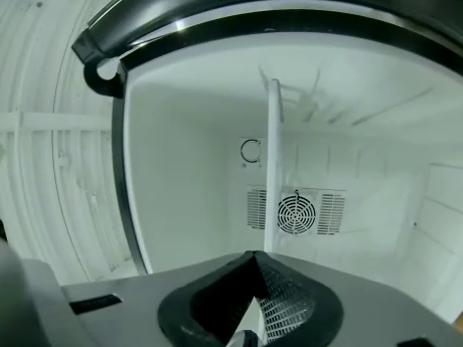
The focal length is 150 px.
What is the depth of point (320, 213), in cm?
28.2
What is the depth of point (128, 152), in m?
0.11
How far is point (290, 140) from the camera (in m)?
0.27
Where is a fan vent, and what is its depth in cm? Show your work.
Pixel: (297, 212)
Edge pixels: (280, 229), (310, 200)
Apparent span = sqrt((310 - 280)^2 + (229 - 200)^2) = 42 px
Actual span ≈ 8.4 cm
Distance from the camera = focal length * actual span / apparent span = 150 * 8.4 / 42 = 30.0 cm
